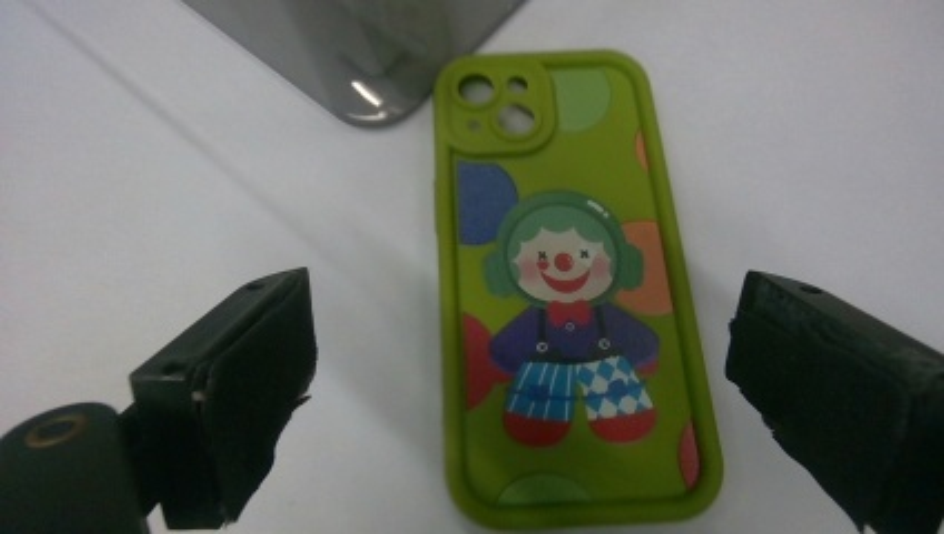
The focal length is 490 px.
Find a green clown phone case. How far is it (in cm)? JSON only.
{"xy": [582, 432], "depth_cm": 13.4}
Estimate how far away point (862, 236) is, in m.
0.160
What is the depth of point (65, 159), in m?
0.174
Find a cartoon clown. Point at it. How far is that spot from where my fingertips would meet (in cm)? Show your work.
Where the fingertips would meet: pixel (509, 294), depth: about 11.2 cm
Cartoon clown: pixel (575, 350), depth: about 14.0 cm
Ahead = object depth - fingertip depth = 14.0 - 11.2 = 2.8 cm
Right of the fingertips: about 2.1 cm
Down from the fingertips: about 1.8 cm
Distance = sqrt(ahead^2 + right^2 + down^2) = sqrt(2.8^2 + 2.1^2 + 1.8^2) = 3.9 cm
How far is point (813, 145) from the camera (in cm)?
17.1
